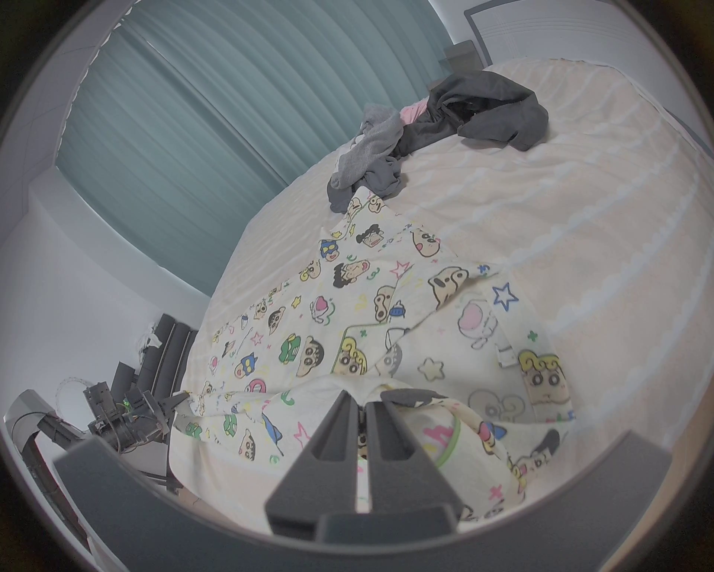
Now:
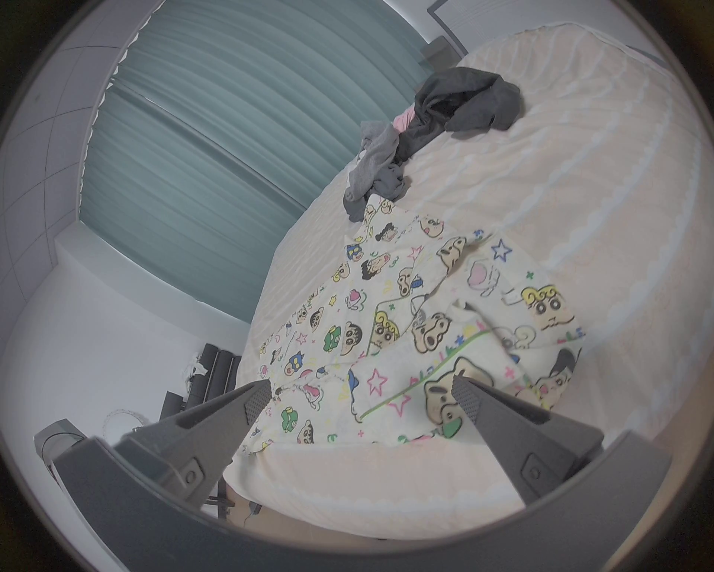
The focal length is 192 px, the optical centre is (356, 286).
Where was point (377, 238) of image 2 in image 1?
[358, 239]
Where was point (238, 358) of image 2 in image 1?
[194, 334]
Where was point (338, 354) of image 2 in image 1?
[294, 373]
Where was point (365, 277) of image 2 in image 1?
[336, 284]
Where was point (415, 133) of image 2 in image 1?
[422, 129]
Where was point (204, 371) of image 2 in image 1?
[159, 343]
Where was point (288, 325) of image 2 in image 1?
[244, 318]
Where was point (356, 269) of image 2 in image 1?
[328, 272]
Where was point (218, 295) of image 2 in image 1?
[182, 263]
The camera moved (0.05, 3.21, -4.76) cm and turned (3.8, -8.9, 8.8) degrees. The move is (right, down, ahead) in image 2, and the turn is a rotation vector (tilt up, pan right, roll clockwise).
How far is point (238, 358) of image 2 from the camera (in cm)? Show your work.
Match in image 1: (194, 334)
Lens distortion: too large to triangulate
Estimated depth ≈ 185.3 cm
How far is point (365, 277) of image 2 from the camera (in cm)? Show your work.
Match in image 1: (336, 284)
Lens distortion: small
Without the rotation = (336, 284) rotated by (-3.8, 8.9, -8.8) degrees = (367, 297)
Shift in y = 297 − 277 = 20 px
Pixels from centre = 297 − 286 = 11 px
Depth = (focal length × move down − pixels from centre × move ahead) / shift = (192 × 3.21 − 11 × (-4.76)) / 20 = (616.32 − (-52.36)) / 20 = 668.68 / 20 = 33.4 cm
